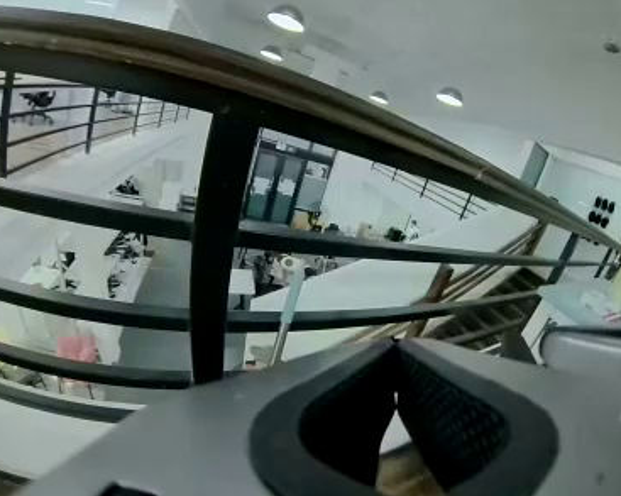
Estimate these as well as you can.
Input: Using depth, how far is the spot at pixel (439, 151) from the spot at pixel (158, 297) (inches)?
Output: Around 210.8 inches, point to point.
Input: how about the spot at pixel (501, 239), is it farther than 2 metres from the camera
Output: Yes
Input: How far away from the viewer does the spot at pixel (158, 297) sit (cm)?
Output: The camera is 467.0 centimetres from the spot at pixel (158, 297).
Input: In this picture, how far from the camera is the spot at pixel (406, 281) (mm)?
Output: I'd estimate 2755 millimetres.
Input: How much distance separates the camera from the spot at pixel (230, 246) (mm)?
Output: About 389 millimetres.
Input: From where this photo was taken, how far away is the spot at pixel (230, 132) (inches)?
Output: 12.2 inches from the camera.
